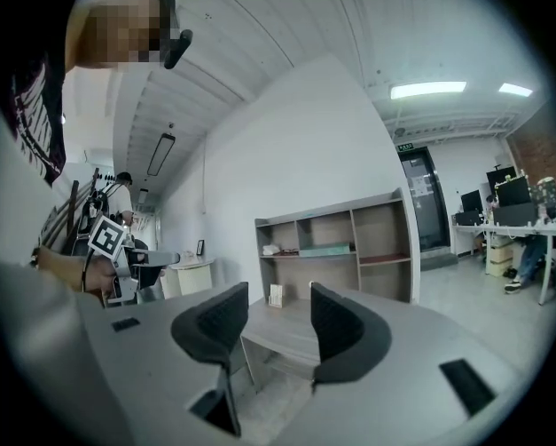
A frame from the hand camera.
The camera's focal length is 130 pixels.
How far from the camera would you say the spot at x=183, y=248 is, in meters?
It's about 2.003 meters away.
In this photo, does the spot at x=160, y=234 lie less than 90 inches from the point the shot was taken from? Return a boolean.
false
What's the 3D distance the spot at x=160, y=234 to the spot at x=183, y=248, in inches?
It's about 81.7 inches.
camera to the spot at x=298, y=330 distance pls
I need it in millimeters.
533 millimeters.
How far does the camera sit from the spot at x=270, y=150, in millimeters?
Approximately 1018 millimeters.
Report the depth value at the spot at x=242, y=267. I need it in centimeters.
Approximately 117.4 centimeters.
